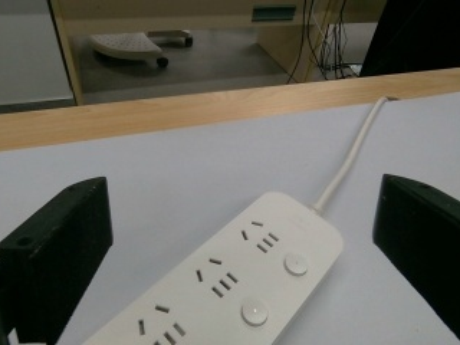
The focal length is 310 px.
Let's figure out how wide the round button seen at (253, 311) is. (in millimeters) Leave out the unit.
14
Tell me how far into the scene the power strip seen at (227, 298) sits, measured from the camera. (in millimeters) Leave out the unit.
176
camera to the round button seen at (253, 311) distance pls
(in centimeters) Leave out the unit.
17.0
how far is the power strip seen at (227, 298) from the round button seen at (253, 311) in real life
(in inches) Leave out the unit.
0.6
